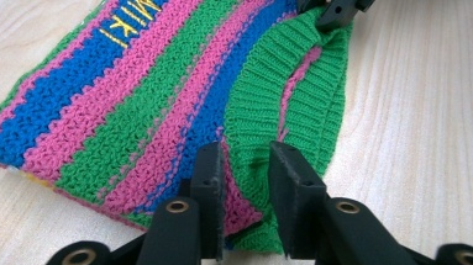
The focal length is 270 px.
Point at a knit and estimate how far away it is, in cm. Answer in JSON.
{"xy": [175, 75], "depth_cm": 11.0}
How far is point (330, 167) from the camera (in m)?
0.125
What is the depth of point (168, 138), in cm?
9.7
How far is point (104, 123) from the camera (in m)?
0.093
